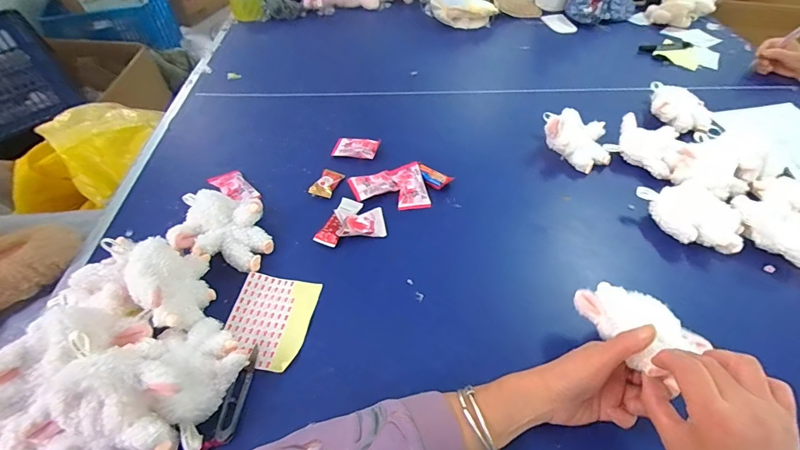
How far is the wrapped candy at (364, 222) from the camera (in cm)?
57.9
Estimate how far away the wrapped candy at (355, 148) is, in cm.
70.3
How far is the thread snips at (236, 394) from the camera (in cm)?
42.8
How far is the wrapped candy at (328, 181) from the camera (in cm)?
64.2
